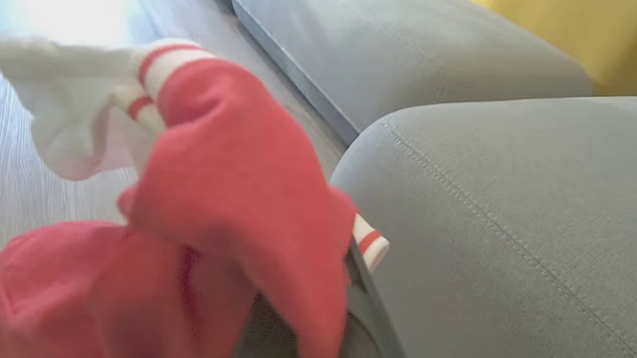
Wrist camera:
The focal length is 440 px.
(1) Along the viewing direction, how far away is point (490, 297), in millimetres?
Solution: Approximately 410 millimetres.
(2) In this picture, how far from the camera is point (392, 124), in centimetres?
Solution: It's 56.4 centimetres away.
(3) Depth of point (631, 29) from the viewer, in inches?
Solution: It's roughly 39.0 inches from the lens.
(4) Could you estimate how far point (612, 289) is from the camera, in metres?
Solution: Looks like 0.367 metres.
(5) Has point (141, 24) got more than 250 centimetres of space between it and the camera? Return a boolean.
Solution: False
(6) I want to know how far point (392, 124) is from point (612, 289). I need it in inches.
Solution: About 11.9 inches apart.
